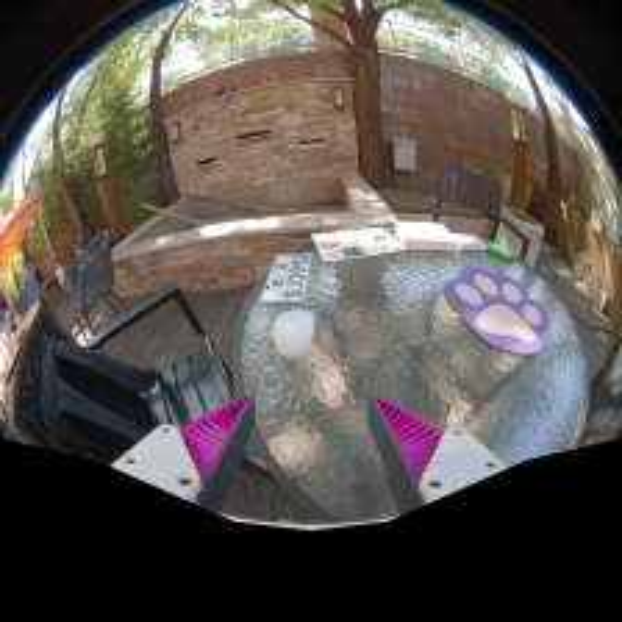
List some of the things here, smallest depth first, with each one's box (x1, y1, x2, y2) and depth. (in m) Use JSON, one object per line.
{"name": "white plastic cup", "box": [272, 308, 314, 358], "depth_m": 0.343}
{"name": "purple paw print mat", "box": [444, 267, 550, 355], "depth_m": 0.367}
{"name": "white sign", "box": [261, 253, 311, 303], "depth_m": 0.488}
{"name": "green marker", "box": [486, 242, 516, 261], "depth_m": 0.519}
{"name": "white box", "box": [394, 222, 461, 253], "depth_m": 0.557}
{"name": "white sign", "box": [311, 228, 403, 261], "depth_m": 0.592}
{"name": "black patio chair", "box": [430, 164, 530, 261], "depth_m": 1.188}
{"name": "gray utility box", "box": [392, 139, 417, 172], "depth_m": 2.518}

